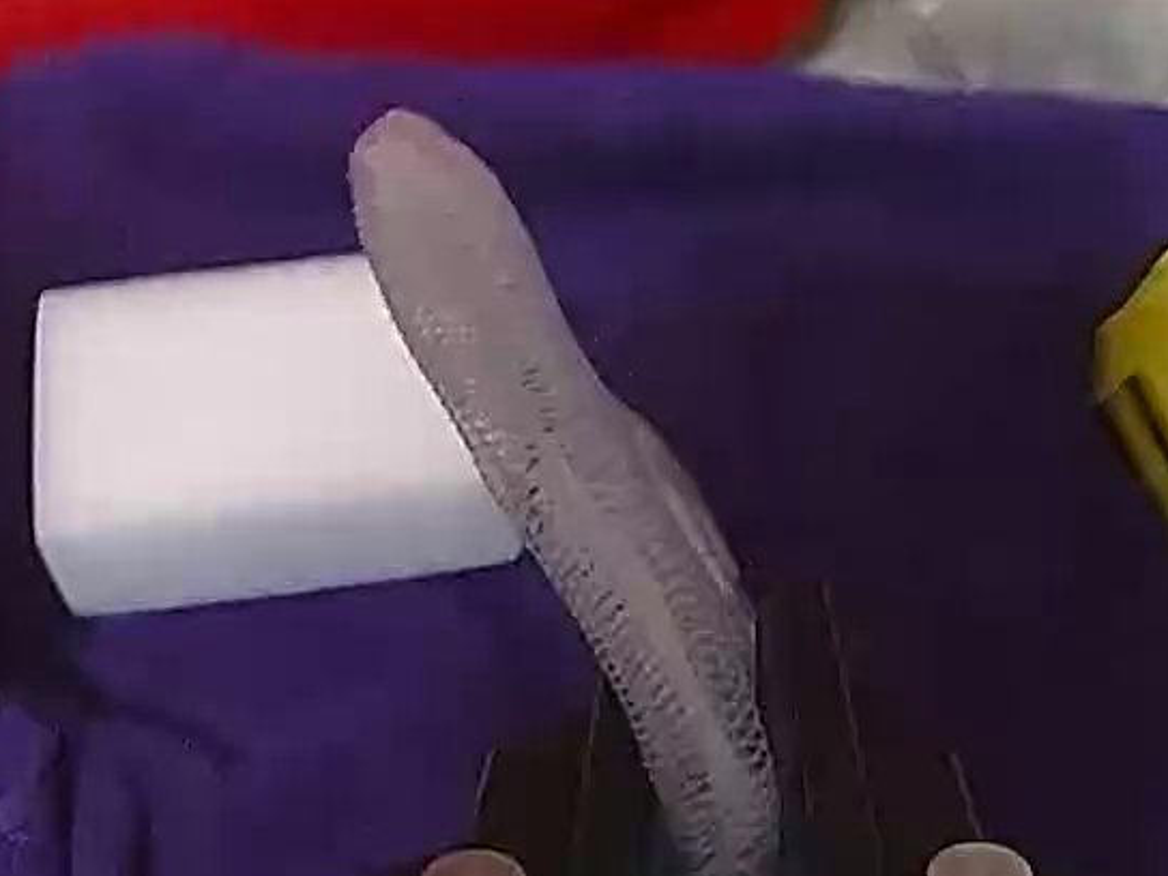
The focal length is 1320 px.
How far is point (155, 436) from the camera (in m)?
0.20
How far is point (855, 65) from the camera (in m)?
0.35
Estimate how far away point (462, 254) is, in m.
0.11
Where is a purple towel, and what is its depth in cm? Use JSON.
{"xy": [844, 293], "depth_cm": 28.2}
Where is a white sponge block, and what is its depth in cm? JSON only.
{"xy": [224, 428], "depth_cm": 19.8}
